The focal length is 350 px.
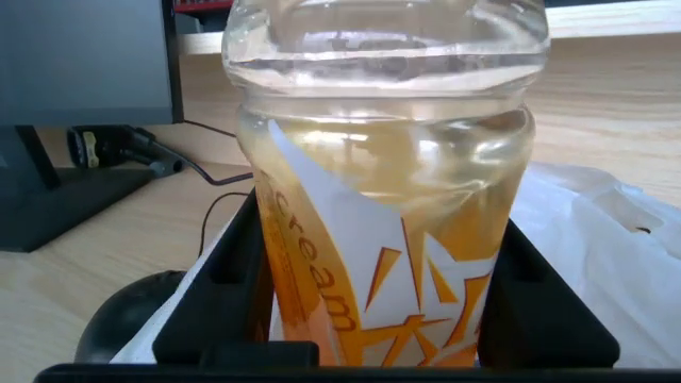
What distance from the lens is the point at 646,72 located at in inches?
12.16

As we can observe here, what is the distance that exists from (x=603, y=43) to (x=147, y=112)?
1.390ft

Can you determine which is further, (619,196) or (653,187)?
(653,187)

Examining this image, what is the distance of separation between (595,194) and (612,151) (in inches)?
6.89

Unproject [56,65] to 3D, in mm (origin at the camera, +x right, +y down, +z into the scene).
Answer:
(-274, -121, 336)

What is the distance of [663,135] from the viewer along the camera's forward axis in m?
0.324

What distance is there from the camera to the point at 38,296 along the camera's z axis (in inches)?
11.28

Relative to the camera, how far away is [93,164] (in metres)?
0.531

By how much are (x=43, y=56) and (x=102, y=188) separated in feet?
0.553

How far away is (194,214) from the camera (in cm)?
39.5

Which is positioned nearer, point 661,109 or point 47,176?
point 661,109

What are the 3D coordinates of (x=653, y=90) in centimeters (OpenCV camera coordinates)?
(28.4, -8.9, 31.2)

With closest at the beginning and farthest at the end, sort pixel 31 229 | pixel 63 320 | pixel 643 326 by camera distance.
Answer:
pixel 643 326, pixel 63 320, pixel 31 229

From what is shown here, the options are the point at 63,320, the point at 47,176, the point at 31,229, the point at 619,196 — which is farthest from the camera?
the point at 47,176

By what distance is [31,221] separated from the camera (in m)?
0.382

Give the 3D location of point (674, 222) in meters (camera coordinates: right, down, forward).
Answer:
(0.185, 0.018, 0.191)

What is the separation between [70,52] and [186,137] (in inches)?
7.80

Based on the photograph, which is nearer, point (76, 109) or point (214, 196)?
point (76, 109)

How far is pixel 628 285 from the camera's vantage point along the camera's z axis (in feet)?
0.615

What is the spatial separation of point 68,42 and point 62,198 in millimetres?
201

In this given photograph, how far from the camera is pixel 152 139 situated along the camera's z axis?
1.653ft

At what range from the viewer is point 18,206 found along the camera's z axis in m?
0.417

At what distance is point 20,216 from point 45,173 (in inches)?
2.52
